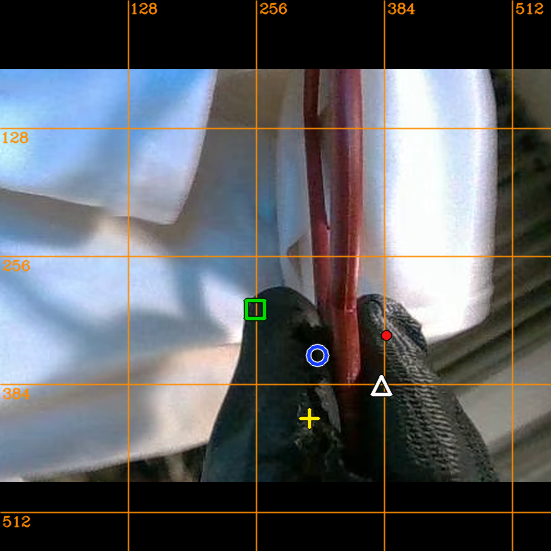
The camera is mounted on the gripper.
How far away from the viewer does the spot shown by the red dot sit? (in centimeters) About 7.8 cm.
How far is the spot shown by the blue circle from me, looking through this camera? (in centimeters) 7.2 cm or so.
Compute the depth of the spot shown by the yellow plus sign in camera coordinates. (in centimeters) 6.5 cm, roughly.
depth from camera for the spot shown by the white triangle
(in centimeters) The spot shown by the white triangle sits about 6.8 cm away.
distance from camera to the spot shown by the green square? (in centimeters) The spot shown by the green square sits about 8.0 cm away.
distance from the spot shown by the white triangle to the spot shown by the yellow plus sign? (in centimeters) Around 1.1 cm.
